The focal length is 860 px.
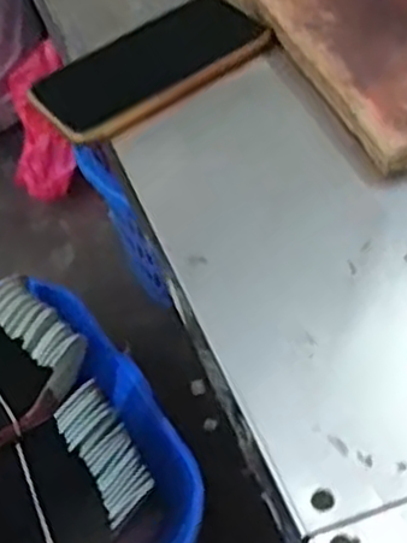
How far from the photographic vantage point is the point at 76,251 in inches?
60.41

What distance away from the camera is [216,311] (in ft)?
1.489

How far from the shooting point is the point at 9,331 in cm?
106.5

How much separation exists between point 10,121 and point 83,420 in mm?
825

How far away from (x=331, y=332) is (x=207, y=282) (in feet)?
0.241

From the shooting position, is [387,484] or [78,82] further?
[78,82]

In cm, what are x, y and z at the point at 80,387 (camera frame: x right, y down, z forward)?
(-14.4, 13.5, 98.9)

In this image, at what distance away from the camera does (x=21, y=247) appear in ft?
4.777

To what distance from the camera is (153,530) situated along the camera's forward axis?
38.70 inches

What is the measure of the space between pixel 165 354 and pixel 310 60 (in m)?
0.762

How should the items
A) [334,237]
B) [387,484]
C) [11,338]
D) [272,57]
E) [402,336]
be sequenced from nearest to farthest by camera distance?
[387,484] → [402,336] → [334,237] → [272,57] → [11,338]

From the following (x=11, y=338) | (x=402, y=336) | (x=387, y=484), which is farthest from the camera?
(x=11, y=338)

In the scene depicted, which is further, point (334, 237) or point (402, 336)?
point (334, 237)

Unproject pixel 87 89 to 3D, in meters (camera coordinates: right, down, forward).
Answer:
(-0.083, -0.129, 0.618)

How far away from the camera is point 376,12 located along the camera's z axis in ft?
1.928

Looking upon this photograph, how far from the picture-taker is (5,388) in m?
1.018

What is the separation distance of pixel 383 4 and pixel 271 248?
0.223 m

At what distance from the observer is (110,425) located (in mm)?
962

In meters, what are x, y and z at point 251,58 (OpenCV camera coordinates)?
(0.032, -0.145, 0.592)

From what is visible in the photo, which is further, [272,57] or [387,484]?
[272,57]

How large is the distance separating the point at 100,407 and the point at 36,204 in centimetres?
62.2

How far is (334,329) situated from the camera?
44.2 centimetres

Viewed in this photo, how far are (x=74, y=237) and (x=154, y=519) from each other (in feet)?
2.204
